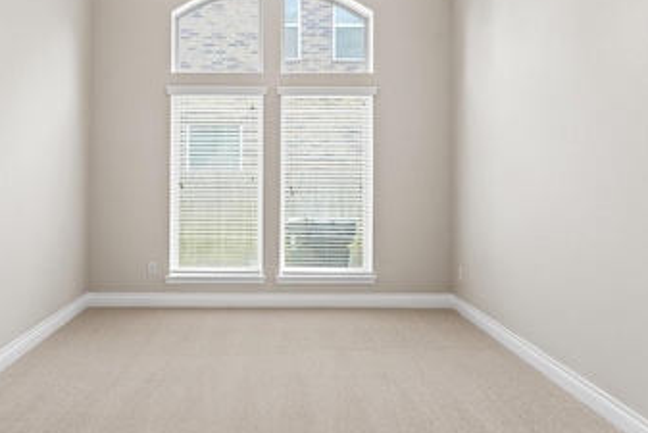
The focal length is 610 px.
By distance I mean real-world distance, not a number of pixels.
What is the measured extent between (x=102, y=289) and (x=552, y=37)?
405cm

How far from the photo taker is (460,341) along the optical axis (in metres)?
4.48

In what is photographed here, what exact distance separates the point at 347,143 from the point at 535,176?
2.01 meters

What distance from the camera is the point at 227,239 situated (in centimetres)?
545

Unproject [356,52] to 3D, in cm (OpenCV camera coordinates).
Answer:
(29, -149, 546)

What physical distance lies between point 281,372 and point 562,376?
1.56 metres

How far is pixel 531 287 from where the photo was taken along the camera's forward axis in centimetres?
396

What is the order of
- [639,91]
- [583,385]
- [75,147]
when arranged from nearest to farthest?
1. [639,91]
2. [583,385]
3. [75,147]

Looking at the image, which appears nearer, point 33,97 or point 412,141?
point 33,97

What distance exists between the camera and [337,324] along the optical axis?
490cm

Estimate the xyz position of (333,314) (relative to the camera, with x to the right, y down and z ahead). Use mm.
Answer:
(65, 809, 5221)

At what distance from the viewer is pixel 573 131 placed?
3.34m

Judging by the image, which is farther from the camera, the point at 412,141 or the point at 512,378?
the point at 412,141

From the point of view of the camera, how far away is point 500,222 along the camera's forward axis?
4441 mm

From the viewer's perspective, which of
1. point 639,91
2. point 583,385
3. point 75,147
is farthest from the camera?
point 75,147

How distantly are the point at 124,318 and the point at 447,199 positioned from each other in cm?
293

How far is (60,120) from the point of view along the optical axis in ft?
14.5

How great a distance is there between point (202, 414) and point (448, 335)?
7.22 feet

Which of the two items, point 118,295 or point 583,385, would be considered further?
point 118,295

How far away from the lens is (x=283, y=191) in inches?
215

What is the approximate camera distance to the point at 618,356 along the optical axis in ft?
9.93

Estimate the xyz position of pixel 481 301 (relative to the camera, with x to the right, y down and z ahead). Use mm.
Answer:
(1191, 633, 4867)

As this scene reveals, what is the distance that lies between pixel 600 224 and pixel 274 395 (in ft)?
6.12
